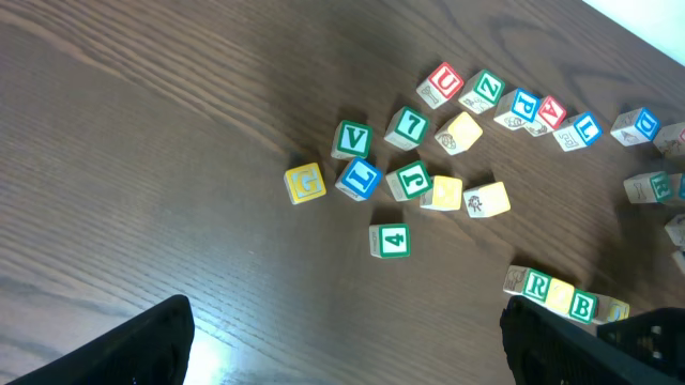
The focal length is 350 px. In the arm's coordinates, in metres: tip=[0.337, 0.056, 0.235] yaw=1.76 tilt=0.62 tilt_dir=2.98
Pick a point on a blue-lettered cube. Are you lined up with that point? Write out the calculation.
Blue-lettered cube: at (358, 182)
Where the gripper would land if lowered vertically: (281, 258)
Error right in the picture ≈ 0.066 m
Error up in the picture ≈ 0.071 m
Picture right, in the arm's axes = (cos(yaw), sin(yaw)) = (cos(1.76), sin(1.76)) = (-0.188, 0.982)
Picture up, in the arm's axes = (-sin(yaw), cos(yaw)) = (-0.982, -0.188)
Move = error right × picture right + error up × picture up = 0.066 × (-0.188, 0.982) + 0.071 × (-0.982, -0.188) = (-0.082, 0.051) m
Target = tip + move = (0.337, 0.056) + (-0.082, 0.051) = (0.255, 0.107) m
Distance to move = √((-0.082)² + 0.051²) = 0.097 m
Lined up (within 0.02 m)? 0.097 ≥ 0.02, so no
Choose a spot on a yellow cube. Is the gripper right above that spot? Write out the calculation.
Yellow cube: at (460, 133)
Where the gripper would land if lowered vertically: (281, 258)
Error right in the picture ≈ 0.172 m
Error up in the picture ≈ 0.125 m
Picture right, in the arm's axes = (cos(yaw), sin(yaw)) = (cos(1.76), sin(1.76)) = (-0.188, 0.982)
Picture up, in the arm's axes = (-sin(yaw), cos(yaw)) = (-0.982, -0.188)
Move = error right × picture right + error up × picture up = 0.172 × (-0.188, 0.982) + 0.125 × (-0.982, -0.188) = (-0.155, 0.145) m
Target = tip + move = (0.337, 0.056) + (-0.155, 0.145) = (0.182, 0.201) m
Distance to move = √((-0.155)² + 0.145²) = 0.212 m
Lined up (within 0.02 m)? 0.212 ≥ 0.02, so no
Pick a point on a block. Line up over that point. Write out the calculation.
Block: at (443, 83)
Where the gripper would land if lowered vertically: (281, 258)
Error right in the picture ≈ 0.155 m
Error up in the picture ≈ 0.175 m
Picture right, in the arm's axes = (cos(yaw), sin(yaw)) = (cos(1.76), sin(1.76)) = (-0.188, 0.982)
Picture up, in the arm's axes = (-sin(yaw), cos(yaw)) = (-0.982, -0.188)
Move = error right × picture right + error up × picture up = 0.155 × (-0.188, 0.982) + 0.175 × (-0.982, -0.188) = (-0.201, 0.119) m
Target = tip + move = (0.337, 0.056) + (-0.201, 0.119) = (0.136, 0.175) m
Distance to move = √((-0.201)² + 0.119²) = 0.234 m
Lined up to begin with (within 0.02 m)? 0.234 ≥ 0.02, so no
